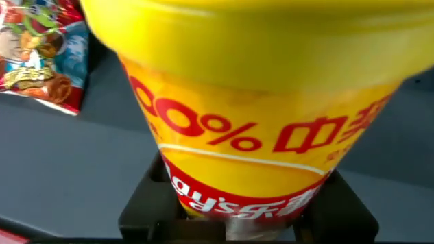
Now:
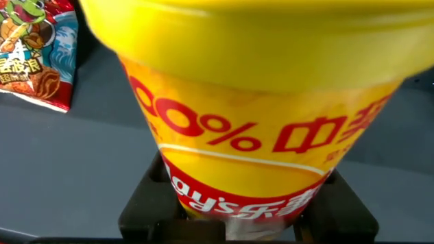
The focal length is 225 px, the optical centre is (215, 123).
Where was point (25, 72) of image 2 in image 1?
[40, 79]
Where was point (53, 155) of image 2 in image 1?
[61, 155]
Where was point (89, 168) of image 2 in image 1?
[92, 169]
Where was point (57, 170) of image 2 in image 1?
[64, 170]
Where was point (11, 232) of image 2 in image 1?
[22, 225]
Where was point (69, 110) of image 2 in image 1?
[79, 113]
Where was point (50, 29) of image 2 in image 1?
[61, 38]
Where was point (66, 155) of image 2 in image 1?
[73, 156]
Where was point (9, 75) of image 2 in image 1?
[26, 82]
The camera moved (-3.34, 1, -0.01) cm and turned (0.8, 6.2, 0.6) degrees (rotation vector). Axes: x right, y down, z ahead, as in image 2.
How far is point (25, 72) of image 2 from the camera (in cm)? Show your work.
In image 1: (40, 79)
Lens distortion: small
Corrected for the turn = (40, 79) rotated by (-0.8, -6.2, -0.6) degrees = (-3, 80)
Shift in x = -3 − 25 = -28 px
Pixels from centre = -3 − 215 = -218 px
Depth = (focal length × move right − pixels from centre × move ahead) / shift = (225 × (-3.34) − (-218) × (-0.01)) / (-28) = (-751.5 − 2.18) / (-28) = -753.68 / (-28) = 26.9 cm
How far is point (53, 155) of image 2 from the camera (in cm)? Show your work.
In image 1: (61, 155)
Lens distortion: small
Corrected for the turn = (61, 155) rotated by (-0.8, -6.2, -0.6) degrees = (22, 163)
Shift in x = 22 − 53 = -31 px
Pixels from centre = 22 − 215 = -193 px
Depth = (focal length × move right − pixels from centre × move ahead) / shift = (225 × (-3.34) − (-193) × (-0.01)) / (-31) = (-751.5 − 1.93) / (-31) = -753.43 / (-31) = 24.3 cm
